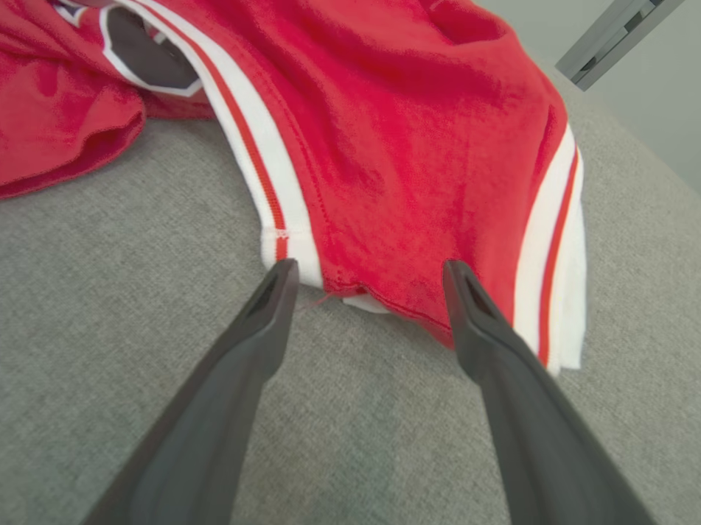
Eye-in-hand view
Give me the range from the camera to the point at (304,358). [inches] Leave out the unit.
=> 4.4
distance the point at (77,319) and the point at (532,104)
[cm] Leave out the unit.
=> 15.8
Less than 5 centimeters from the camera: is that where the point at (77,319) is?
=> no
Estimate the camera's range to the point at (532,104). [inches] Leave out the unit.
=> 4.6
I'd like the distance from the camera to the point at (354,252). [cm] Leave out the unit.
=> 11.3
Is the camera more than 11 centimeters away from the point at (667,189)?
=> yes
